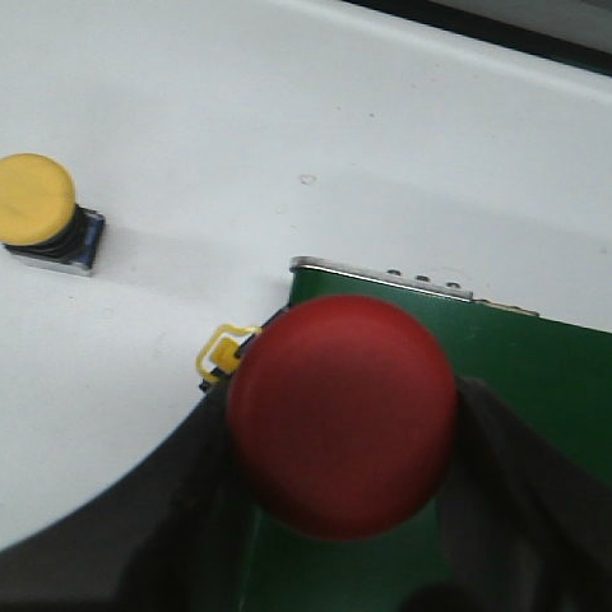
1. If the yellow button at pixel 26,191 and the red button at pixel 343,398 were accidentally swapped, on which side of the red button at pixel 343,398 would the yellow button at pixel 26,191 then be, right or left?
right
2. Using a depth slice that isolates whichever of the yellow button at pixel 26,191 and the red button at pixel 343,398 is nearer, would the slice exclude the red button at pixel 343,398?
no
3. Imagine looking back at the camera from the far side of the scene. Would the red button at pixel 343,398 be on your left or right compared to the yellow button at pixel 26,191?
left
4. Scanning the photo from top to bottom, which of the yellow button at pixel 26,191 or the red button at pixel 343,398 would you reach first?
the yellow button
